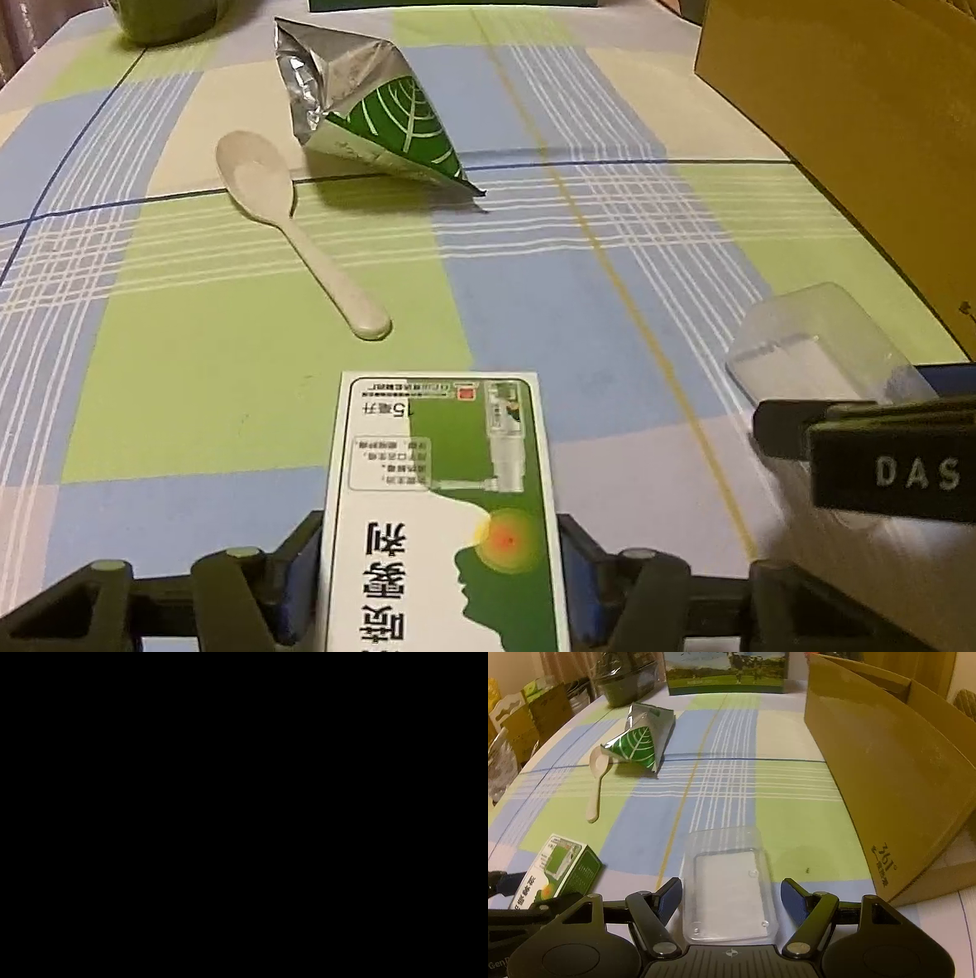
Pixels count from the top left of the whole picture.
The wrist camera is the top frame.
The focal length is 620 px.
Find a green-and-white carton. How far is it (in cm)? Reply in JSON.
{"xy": [439, 479], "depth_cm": 14.3}
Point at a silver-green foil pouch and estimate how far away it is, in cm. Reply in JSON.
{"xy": [372, 104], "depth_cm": 26.1}
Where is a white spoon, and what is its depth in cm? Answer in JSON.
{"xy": [290, 232], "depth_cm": 26.6}
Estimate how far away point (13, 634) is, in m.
0.064
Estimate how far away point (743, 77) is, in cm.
35.8
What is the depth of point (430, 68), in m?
0.386
